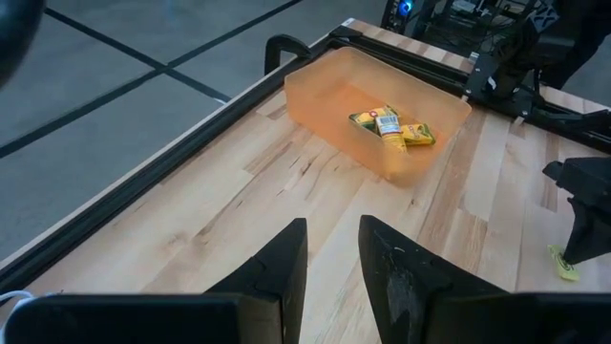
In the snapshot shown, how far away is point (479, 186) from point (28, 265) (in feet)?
1.88

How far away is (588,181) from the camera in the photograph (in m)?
0.32

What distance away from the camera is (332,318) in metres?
0.32

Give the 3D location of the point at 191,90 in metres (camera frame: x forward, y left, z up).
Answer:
(2.049, 0.772, 0.564)

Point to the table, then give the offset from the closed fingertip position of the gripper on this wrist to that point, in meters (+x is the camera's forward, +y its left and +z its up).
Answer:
(332,240), offset (0.273, -0.021, -0.061)

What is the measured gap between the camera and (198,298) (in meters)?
0.04

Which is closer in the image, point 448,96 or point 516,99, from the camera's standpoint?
point 448,96

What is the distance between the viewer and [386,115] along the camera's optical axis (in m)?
0.51

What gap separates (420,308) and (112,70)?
2.59 meters

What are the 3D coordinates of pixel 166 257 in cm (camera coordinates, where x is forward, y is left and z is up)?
(34.5, 15.8, -9.2)

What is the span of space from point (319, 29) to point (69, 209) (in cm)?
242.2

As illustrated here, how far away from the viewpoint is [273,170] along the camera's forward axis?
44.8 centimetres

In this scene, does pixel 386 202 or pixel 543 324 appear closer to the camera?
pixel 543 324

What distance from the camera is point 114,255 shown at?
34.0 cm

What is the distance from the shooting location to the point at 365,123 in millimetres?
497

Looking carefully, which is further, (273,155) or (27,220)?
(27,220)

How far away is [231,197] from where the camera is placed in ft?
1.34

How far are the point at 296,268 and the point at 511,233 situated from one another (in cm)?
44.5
